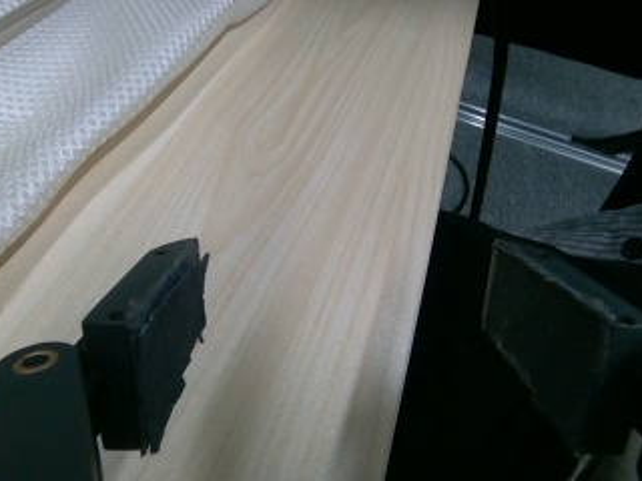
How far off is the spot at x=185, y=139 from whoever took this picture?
16.5 centimeters.
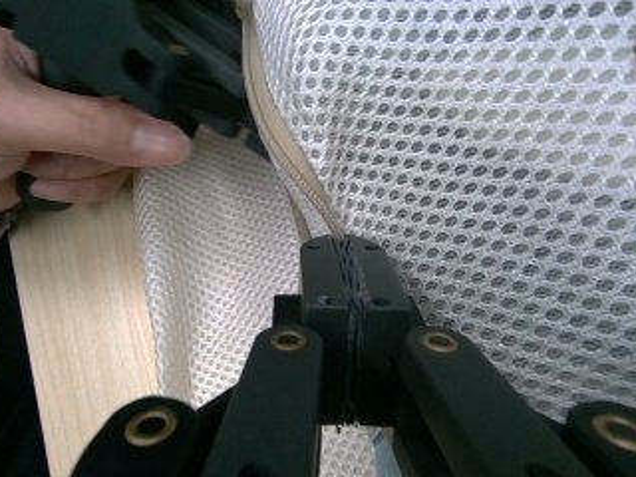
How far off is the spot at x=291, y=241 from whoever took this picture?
17.1 centimeters.
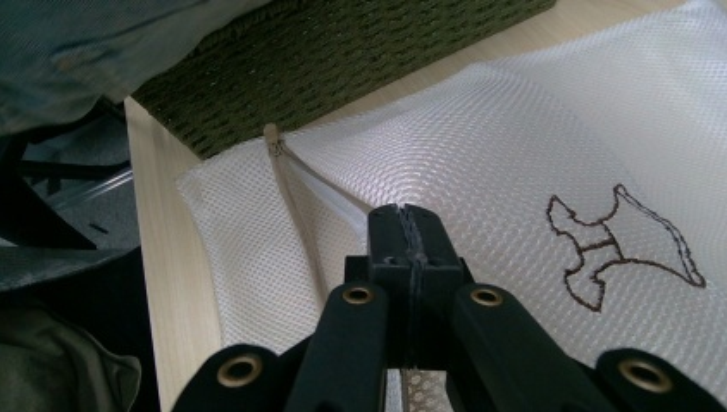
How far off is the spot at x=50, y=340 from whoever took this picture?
38.3 centimeters.
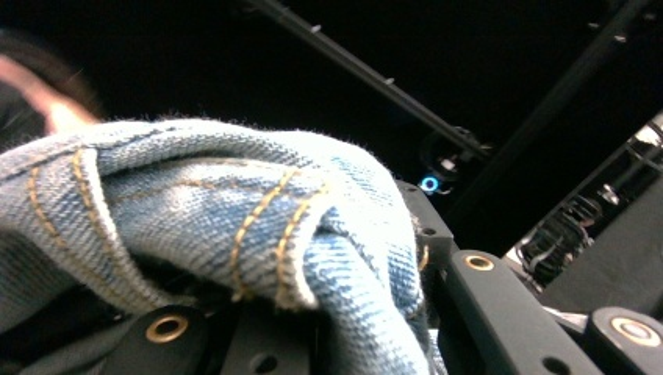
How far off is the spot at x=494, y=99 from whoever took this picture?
116.4 centimeters.
